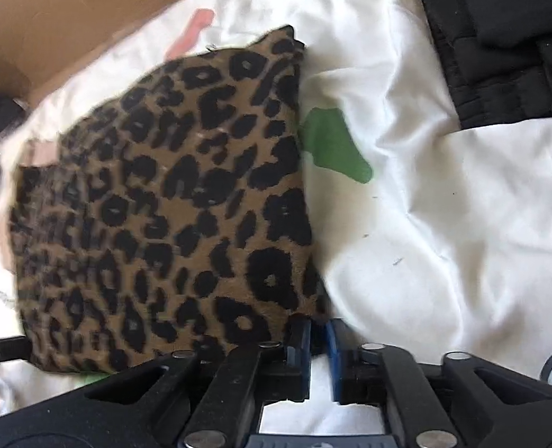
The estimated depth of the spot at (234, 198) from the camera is 19.7 cm.
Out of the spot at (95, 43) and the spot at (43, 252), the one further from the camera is the spot at (95, 43).
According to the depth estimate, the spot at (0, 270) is 38.1 cm from the camera.
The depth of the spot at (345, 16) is 23.8 cm.
